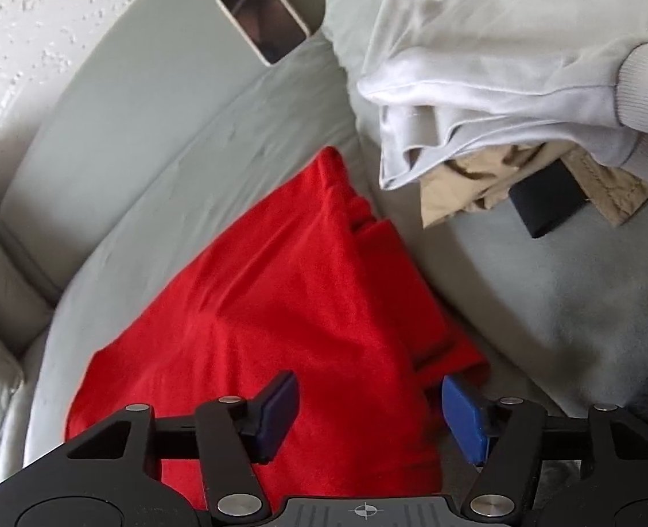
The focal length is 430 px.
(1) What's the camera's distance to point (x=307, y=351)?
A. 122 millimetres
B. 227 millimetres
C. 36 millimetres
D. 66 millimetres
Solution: B
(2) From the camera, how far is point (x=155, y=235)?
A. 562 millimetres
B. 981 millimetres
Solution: A
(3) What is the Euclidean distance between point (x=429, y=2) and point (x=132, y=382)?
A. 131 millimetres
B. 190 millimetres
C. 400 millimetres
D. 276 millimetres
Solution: C
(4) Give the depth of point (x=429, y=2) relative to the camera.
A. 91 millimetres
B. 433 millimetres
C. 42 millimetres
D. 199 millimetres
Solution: D
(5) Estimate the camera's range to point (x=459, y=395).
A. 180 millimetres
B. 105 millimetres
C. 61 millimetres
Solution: B
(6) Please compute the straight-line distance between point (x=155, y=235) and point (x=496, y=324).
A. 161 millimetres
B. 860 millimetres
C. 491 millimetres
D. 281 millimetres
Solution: C
